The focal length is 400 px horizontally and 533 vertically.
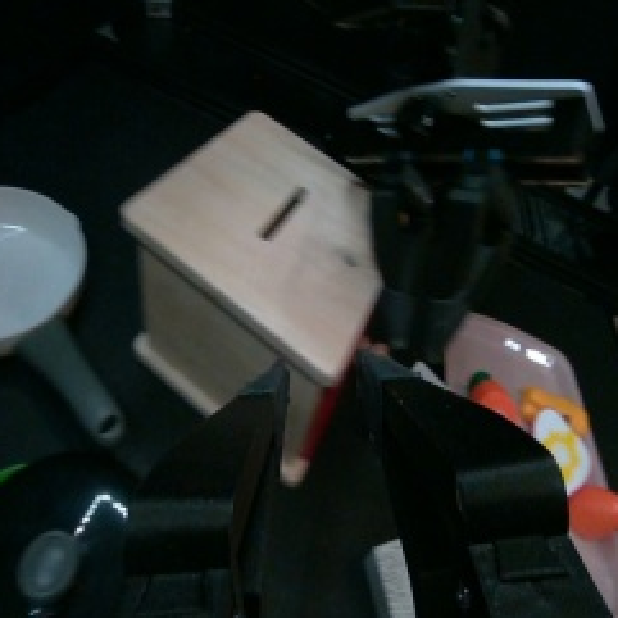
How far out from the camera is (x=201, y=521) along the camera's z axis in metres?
0.07

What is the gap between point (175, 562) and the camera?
69 mm

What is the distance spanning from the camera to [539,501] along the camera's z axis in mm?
70

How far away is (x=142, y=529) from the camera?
70 mm

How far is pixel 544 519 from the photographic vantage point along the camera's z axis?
2.77 inches

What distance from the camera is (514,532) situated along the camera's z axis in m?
0.07

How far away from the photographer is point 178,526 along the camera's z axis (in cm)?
7.0

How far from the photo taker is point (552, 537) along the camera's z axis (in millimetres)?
70

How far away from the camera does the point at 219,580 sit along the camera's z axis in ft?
0.23
